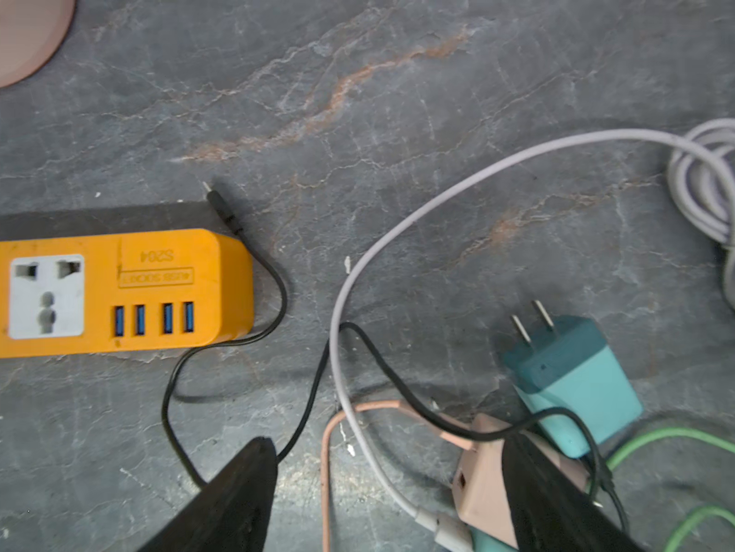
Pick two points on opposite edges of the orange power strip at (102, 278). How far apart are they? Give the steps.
True size ≈ 4.9 cm
Endpoints: (100, 235), (107, 351)
Size in the image = √((107 - 100)² + (351 - 235)²) = 116 px
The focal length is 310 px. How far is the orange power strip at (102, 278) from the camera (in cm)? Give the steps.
Distance from the camera = focal length × true size / size in the image = 310 × 4.9 / 116 = 13.1 cm
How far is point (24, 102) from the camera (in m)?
0.175
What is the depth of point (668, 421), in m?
0.157
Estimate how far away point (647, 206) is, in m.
0.163
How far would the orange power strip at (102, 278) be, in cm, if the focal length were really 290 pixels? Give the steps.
Distance from the camera = focal length × true size / size in the image = 290 × 4.9 / 116 = 12.2 cm
